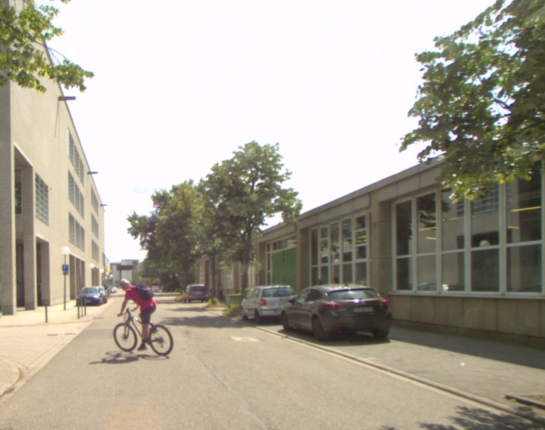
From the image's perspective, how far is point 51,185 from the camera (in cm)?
3310

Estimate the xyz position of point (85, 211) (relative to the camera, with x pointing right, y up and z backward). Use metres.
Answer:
(-24.05, 1.06, -57.90)

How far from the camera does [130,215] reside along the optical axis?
73.9 metres

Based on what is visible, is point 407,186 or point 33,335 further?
point 407,186

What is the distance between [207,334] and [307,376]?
24.7 ft

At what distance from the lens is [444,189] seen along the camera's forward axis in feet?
24.1

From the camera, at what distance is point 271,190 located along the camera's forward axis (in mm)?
22917

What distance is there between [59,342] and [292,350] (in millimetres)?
6709

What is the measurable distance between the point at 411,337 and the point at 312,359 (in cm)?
512

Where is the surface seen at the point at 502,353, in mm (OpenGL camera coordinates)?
(4748, -3101, -11893)

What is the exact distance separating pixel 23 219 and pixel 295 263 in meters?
16.4

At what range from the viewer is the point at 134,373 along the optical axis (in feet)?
26.8

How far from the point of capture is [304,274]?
25.1 meters

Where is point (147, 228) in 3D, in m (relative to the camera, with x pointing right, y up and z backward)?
(-19.54, -1.64, -72.66)

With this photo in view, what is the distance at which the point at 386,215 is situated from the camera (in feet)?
59.3

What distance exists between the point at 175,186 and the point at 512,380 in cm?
7266

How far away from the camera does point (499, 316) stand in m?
13.2

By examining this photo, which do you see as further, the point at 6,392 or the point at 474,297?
the point at 474,297

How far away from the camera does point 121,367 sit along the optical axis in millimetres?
8678

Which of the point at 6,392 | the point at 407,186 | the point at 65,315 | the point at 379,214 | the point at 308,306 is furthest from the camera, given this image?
the point at 65,315

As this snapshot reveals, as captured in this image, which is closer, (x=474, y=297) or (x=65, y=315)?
(x=474, y=297)

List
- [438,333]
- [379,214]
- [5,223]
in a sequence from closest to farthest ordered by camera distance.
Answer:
[438,333] → [379,214] → [5,223]

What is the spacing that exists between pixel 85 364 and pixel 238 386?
3560 millimetres
